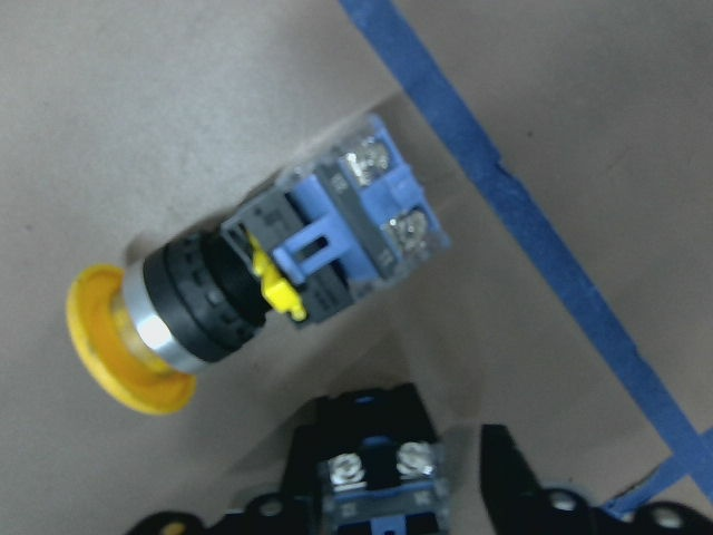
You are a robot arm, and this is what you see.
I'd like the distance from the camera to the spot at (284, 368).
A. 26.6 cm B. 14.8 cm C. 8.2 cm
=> B
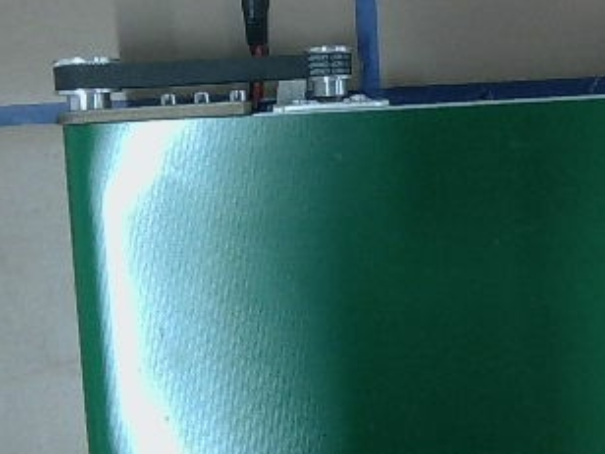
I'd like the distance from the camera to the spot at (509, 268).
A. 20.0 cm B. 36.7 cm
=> B
